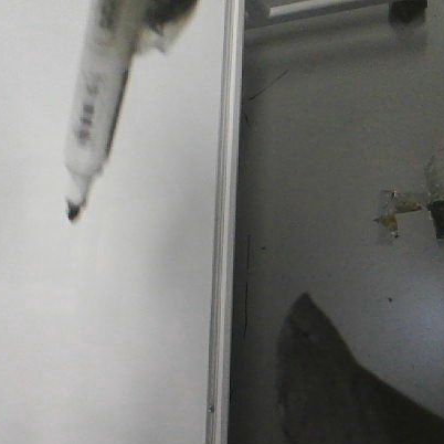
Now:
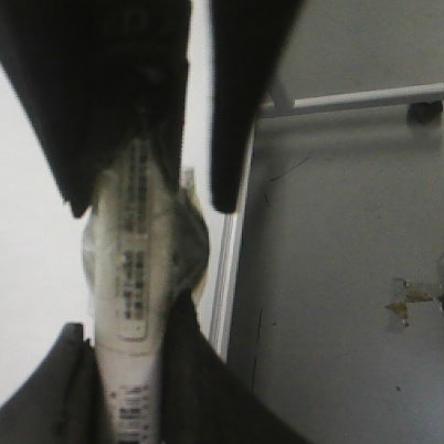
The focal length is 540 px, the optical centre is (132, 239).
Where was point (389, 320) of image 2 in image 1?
[378, 233]
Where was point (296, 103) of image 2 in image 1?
[271, 11]
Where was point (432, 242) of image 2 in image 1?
[419, 149]
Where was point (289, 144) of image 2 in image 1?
[267, 56]
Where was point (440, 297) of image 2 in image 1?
[429, 205]
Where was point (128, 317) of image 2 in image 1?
moved
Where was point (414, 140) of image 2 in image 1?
[398, 41]
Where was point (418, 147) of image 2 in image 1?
[401, 49]
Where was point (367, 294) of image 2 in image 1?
[355, 209]
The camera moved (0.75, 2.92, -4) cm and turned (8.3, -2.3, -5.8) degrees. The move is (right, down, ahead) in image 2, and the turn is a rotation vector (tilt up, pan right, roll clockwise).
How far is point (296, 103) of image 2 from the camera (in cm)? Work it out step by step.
Same point in image 1: (271, 11)
Lens distortion: small
Corrected for the turn = (271, 11) rotated by (-8.3, 2.3, 5.8) degrees = (305, 112)
Shift in x = 305 − 296 = 9 px, too small to triangulate
Depth ≈ 119.7 cm
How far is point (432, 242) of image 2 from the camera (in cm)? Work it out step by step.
Same point in image 1: (419, 149)
Lens distortion: small
Corrected for the turn = (419, 149) rotated by (-8.3, 2.3, 5.8) degrees = (448, 258)
Shift in x = 448 − 432 = 16 px
Pixels from centre = 448 − 132 = 316 px
Depth = (focal length × move right − pixels from centre × move ahead) / shift = (540 × 0.75 − 316 × (-4)) / 16 = (405 − (-1264)) / 16 = 1669 / 16 = 104.3 cm
